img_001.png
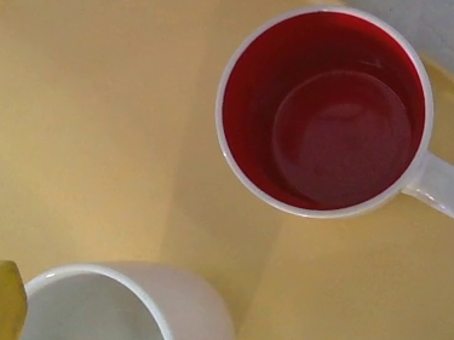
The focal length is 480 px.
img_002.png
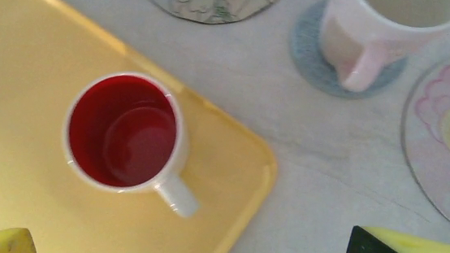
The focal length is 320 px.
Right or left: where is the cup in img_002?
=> left
